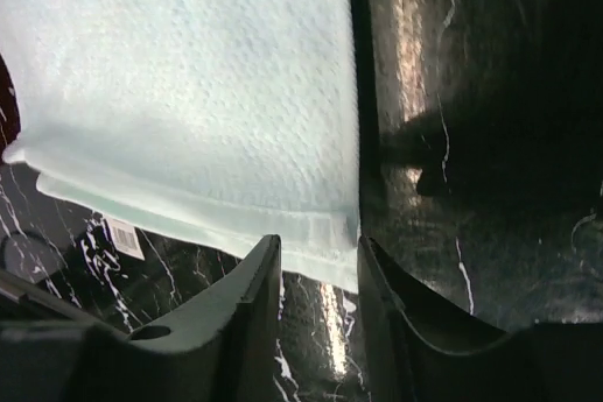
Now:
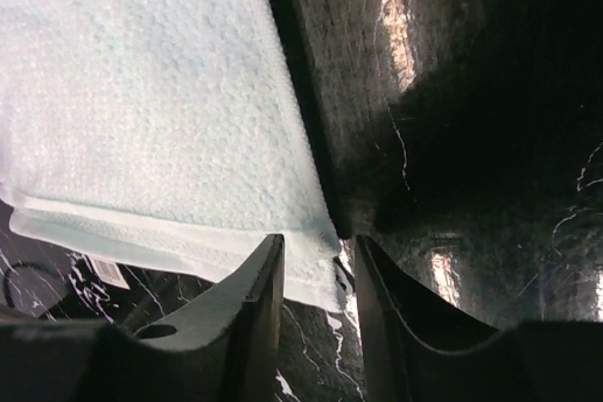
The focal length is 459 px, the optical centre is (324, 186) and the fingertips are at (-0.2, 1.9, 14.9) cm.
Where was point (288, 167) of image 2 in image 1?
[337, 149]
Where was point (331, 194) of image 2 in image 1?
[373, 177]
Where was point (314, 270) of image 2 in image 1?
[340, 251]
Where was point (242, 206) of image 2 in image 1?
[279, 184]
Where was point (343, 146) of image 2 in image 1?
[391, 135]
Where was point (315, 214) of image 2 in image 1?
[347, 199]
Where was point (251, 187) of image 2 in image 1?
[296, 165]
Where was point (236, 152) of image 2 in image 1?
[289, 130]
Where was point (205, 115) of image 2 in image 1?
[268, 93]
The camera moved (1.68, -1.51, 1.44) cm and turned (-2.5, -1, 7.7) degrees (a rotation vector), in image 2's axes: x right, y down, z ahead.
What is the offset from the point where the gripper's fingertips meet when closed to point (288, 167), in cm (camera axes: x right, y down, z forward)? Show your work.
In image 1: (337, 149)
Lens distortion: small
Corrected for the turn = (337, 149) rotated by (2.5, 1, -7.7) degrees = (339, 127)
Parallax in x = 339 - 288 = 51 px
Pixels from centre = 339 - 324 = 15 px
Depth = (focal length · move right - pixels from centre · move ahead) / parallax = (459 · 1.68 - 15 · 1.44) / 51 = (771.12 - 21.6) / 51 = 749.52 / 51 = 14.7 cm
Right of the camera = (x - centre x) · depth / focal length = (288 - 324) · 14.7 / 459 = -1.2 cm
Down from the camera = (y - centre y) · depth / focal length = (167 - 186) · 14.7 / 459 = -0.6 cm
From the fingertips = (right, down, depth) - fingertips = (-1.2, -0.6, 14.7) - (-0.2, 1.9, 14.9) = (-1.0, -2.5, -0.2) cm
Between the fingers? no
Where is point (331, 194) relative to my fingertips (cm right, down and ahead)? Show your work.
In image 1: (373, 177)
Lens distortion: small
Corrected for the turn = (373, 177) rotated by (2.5, 1, -7.7) degrees = (378, 150)
Parallax in x = 378 - 331 = 47 px
Pixels from centre = 378 - 324 = 54 px
Depth = (focal length · move right - pixels from centre · move ahead) / parallax = (459 · 1.68 - 54 · 1.44) / 47 = (771.12 - 77.76) / 47 = 693.36 / 47 = 14.8 cm
Right of the camera = (x - centre x) · depth / focal length = (331 - 324) · 14.8 / 459 = 0.2 cm
Down from the camera = (y - centre y) · depth / focal length = (194 - 186) · 14.8 / 459 = 0.3 cm
From the fingertips = (right, down, depth) - fingertips = (0.2, 0.3, 14.8) - (-0.2, 1.9, 14.9) = (0.4, -1.6, -0.1) cm
Between the fingers? maybe
